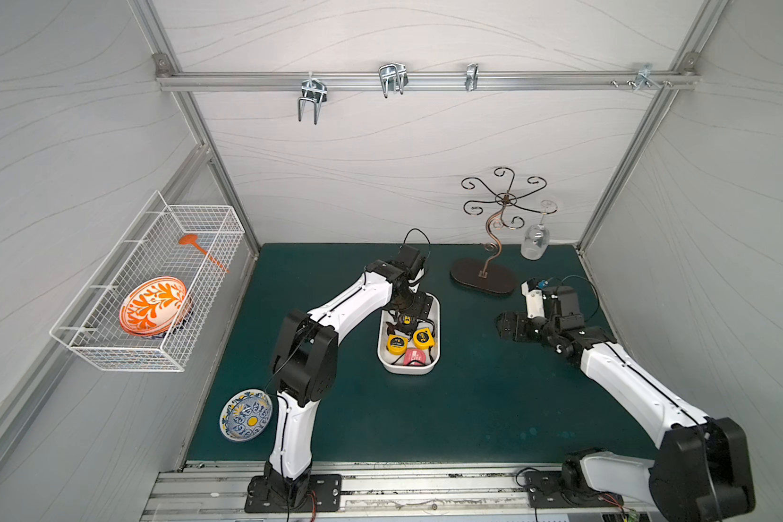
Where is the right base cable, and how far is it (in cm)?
(523, 468), 76.0 cm
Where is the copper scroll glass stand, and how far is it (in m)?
(471, 273), 1.136 m
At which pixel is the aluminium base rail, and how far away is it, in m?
(550, 484), 0.759 m
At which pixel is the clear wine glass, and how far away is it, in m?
(536, 239), 0.966 m
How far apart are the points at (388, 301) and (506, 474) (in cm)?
48.8
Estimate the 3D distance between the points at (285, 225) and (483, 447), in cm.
91.6
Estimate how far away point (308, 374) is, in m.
0.527
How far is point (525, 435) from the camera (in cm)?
83.1
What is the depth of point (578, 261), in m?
1.213
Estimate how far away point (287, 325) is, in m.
0.544
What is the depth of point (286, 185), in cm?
106.3
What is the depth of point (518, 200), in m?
0.902
